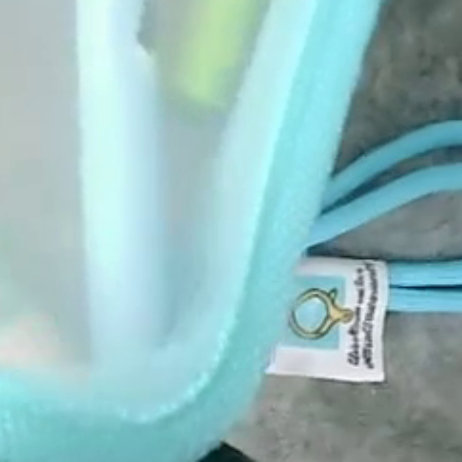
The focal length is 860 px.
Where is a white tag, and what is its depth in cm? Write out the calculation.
Position in the image: (336, 315)
Edges: (326, 378), (332, 257)
Span in the image = √((332 − 326)² + (378 − 257)²) = 121 px
True span ≈ 3.1 cm
Distance from the camera = focal length × true span / span in the image = 860 × 3.1 / 121 = 22.0 cm
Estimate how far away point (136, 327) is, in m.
0.121
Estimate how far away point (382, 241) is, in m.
0.206
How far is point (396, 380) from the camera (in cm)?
21.8
